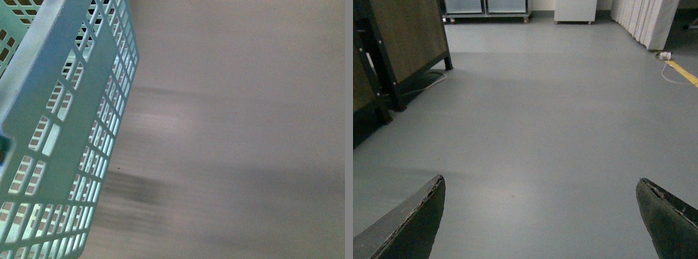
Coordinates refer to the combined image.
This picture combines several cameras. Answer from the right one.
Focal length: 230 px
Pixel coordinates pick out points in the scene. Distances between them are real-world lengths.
Calculate the distance from the point at (666,252) to the point at (429,209). Answer: 8.6 centimeters.
Ranking the point at (387,78) and the point at (403,248) by distance from the camera, which comes out farther? Answer: The point at (387,78).
Give me the depth of the point at (370,240). Answer: 6.2 centimeters.
Tell me the distance from the camera to the point at (429,209). Answer: 8.2 centimeters.
